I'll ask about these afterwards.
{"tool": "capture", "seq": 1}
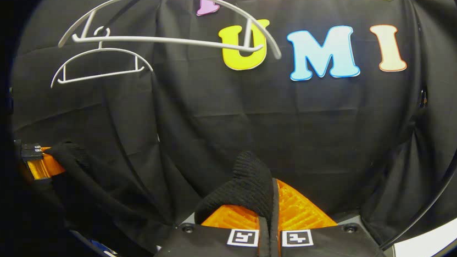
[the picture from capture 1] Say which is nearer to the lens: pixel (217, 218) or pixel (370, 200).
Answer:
pixel (217, 218)
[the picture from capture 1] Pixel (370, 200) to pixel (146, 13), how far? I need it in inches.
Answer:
around 82.1 inches
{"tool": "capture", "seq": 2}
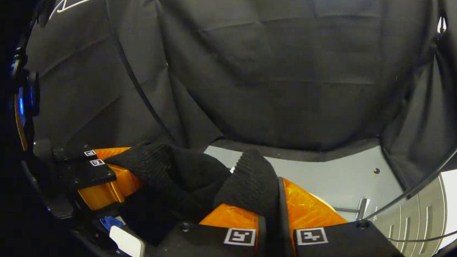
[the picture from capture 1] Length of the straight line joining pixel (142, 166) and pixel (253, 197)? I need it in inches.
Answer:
around 43.7 inches
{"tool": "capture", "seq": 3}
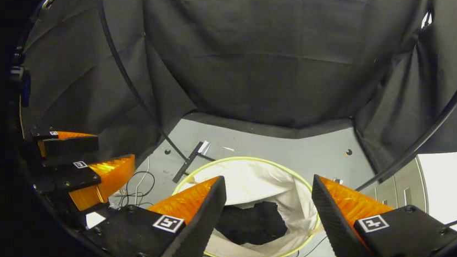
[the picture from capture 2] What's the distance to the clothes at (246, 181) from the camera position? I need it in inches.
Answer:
around 4.6 inches
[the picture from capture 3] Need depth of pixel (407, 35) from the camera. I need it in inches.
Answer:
around 15.5 inches
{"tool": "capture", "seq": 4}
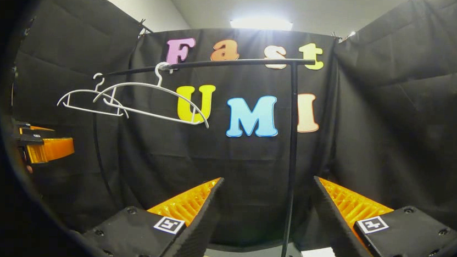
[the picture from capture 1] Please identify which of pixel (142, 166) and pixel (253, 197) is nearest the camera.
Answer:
pixel (253, 197)
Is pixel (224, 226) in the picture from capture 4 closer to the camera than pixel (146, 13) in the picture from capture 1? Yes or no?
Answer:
no
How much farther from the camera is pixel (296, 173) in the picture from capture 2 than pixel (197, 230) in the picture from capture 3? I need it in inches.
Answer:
35.2 inches
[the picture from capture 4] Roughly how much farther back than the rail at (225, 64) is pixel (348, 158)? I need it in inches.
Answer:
around 14.5 inches
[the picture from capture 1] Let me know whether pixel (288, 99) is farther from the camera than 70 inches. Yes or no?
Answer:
no
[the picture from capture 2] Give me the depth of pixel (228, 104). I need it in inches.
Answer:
around 42.1 inches
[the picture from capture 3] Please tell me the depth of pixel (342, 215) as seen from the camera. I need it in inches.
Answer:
around 3.1 inches
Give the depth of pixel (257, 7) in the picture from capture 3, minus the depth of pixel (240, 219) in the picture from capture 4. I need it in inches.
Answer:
-20.4 inches
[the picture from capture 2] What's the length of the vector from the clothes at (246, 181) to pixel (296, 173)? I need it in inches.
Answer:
around 38.9 inches
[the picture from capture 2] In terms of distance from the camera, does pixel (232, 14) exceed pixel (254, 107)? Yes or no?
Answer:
no
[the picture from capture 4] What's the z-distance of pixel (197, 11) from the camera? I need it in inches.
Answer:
around 91.6 inches
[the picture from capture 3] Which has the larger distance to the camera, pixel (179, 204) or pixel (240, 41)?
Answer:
pixel (240, 41)
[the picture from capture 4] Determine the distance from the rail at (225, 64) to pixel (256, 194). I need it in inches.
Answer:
around 38.6 inches
